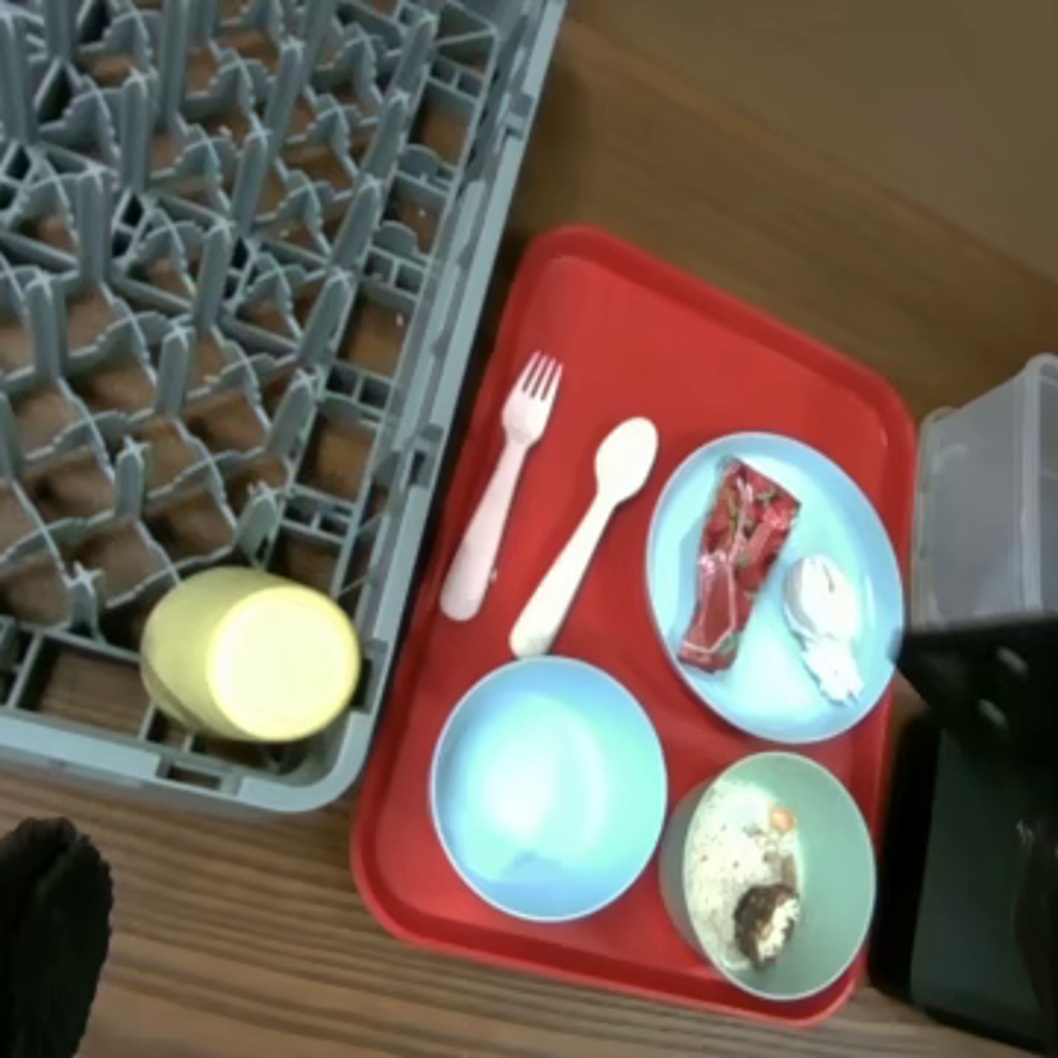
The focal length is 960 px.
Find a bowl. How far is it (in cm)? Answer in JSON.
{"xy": [551, 759], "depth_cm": 48.6}
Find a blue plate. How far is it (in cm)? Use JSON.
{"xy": [768, 695], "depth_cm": 55.4}
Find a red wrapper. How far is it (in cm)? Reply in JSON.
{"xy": [753, 509], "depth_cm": 57.2}
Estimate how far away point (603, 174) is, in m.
0.608
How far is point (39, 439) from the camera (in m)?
0.424
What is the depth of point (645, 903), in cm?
49.1
